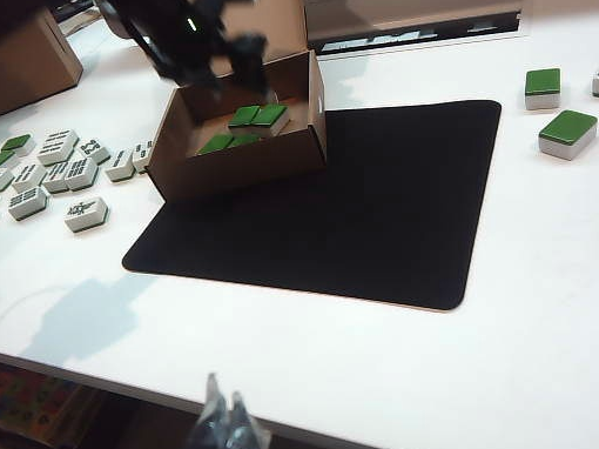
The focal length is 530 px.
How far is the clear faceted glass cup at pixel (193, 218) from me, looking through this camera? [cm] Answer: not in the image
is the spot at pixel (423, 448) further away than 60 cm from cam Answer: no
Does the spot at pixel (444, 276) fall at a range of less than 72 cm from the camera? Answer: yes
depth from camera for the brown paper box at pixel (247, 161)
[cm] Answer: 59.1 cm
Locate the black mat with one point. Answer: (365, 214)
